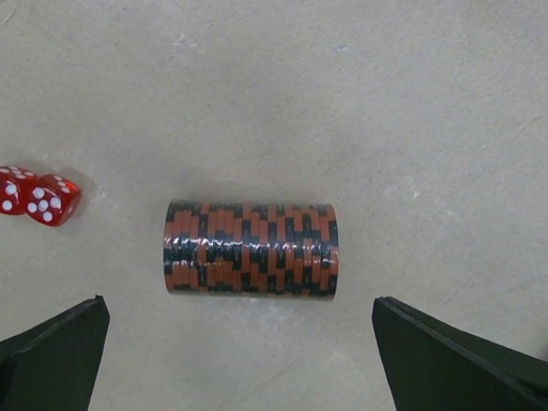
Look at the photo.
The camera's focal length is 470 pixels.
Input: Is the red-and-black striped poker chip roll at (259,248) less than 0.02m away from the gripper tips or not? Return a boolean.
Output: False
